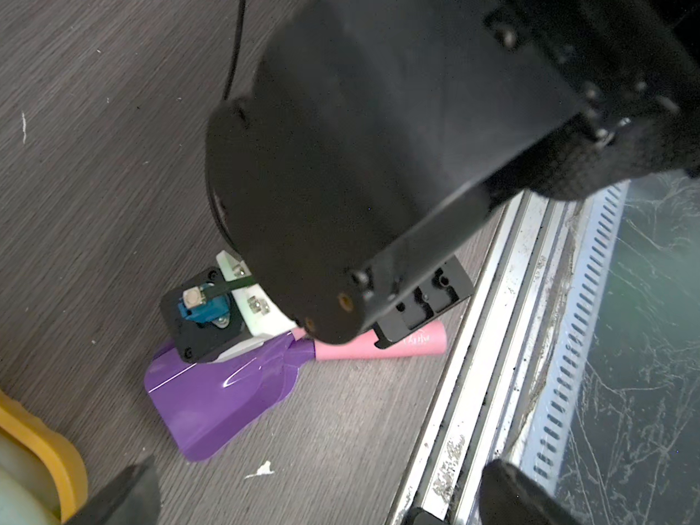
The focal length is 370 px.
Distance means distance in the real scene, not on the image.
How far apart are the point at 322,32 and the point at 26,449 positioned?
264mm

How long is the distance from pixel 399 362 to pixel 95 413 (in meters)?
0.224

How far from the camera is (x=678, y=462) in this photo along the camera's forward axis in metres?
0.377

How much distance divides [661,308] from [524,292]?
17.0 cm

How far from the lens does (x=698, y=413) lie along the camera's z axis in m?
0.402

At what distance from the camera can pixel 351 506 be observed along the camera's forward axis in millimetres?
265

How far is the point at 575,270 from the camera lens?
397mm

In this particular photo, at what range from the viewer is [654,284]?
0.428 meters

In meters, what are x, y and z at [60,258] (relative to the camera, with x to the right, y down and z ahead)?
(-0.202, -0.002, 0.239)

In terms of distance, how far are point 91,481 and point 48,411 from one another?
50mm

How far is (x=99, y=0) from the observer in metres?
0.297

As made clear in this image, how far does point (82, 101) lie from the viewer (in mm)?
271

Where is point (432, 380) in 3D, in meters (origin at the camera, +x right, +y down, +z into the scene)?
(0.067, 0.093, 0.315)

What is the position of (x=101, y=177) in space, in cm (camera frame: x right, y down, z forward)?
(-18.7, -6.0, 26.2)

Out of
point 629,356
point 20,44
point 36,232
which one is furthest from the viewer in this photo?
point 629,356

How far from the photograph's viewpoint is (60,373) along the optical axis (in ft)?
0.729

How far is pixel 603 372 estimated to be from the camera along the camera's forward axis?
0.375 m

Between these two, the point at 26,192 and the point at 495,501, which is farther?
the point at 26,192

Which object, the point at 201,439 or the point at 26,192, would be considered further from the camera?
the point at 26,192

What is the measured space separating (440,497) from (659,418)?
0.247 metres

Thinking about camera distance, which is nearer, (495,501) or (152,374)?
(495,501)

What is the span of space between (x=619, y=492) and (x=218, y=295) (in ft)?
1.280

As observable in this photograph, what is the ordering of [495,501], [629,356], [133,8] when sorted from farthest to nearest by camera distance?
[629,356], [133,8], [495,501]
